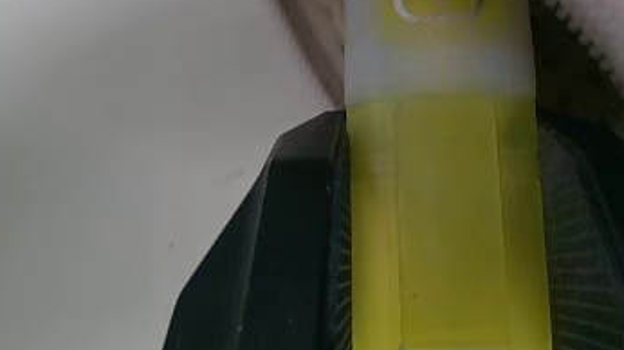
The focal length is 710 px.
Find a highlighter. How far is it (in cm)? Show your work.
Pixel: (444, 239)
Endpoints: (347, 130), (536, 125)
Apparent size = √((536 - 347)² + (130 - 125)²) = 189 px
Physical size ≈ 2.3 cm
Depth = focal length · physical size / apparent size = 710 · 2.3 / 189 = 8.6 cm
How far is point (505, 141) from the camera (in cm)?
8.7
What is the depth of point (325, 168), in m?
0.08
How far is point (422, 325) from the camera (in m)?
0.08
